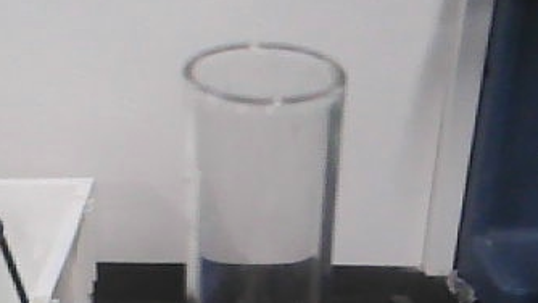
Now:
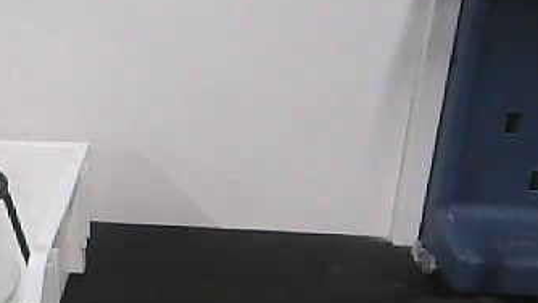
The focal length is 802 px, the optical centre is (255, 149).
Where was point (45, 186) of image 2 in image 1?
[46, 228]
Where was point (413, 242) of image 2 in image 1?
[448, 271]
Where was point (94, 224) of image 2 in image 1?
[101, 266]
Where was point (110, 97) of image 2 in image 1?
[114, 126]
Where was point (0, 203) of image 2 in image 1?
out of view
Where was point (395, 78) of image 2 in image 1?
[423, 93]
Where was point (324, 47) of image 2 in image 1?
[345, 63]
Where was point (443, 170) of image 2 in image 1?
[480, 191]
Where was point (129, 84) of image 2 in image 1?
[135, 111]
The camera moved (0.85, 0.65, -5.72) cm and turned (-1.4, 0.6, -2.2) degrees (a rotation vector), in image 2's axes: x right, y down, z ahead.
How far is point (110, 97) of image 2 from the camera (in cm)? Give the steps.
In image 1: (114, 126)
Lens distortion: small
Without the rotation = (114, 126) rotated by (1.4, -0.6, 2.2) degrees = (107, 101)
Parallax in y = 101 - 97 = 4 px, too small to triangulate
Depth by eye ≈ 72.8 cm
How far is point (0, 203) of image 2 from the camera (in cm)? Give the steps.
In image 1: out of view, so can't triangulate
Depth by eye ≈ 57.6 cm
